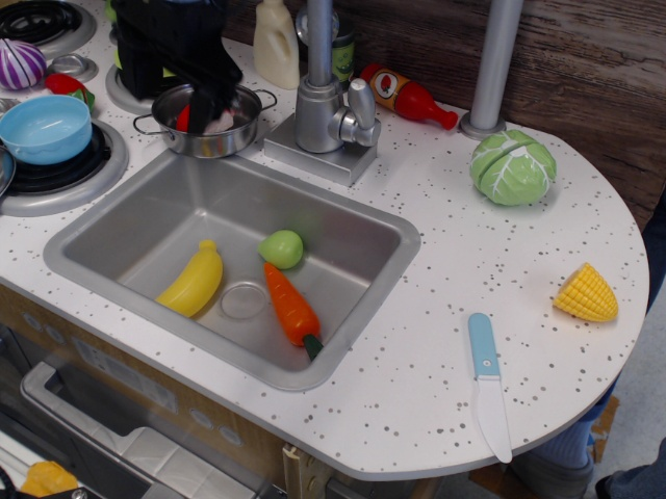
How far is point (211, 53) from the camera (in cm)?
40.4
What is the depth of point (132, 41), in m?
0.418
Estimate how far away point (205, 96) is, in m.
0.407
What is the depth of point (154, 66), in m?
0.455
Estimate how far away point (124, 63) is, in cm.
43.3
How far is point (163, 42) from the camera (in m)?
0.399
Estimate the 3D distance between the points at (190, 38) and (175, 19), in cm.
1.8
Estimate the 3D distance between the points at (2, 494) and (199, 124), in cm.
25.8
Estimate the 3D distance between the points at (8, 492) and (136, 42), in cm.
28.6
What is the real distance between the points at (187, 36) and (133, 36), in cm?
5.2
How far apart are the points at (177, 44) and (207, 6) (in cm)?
3.0
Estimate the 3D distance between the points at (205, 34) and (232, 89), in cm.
3.9
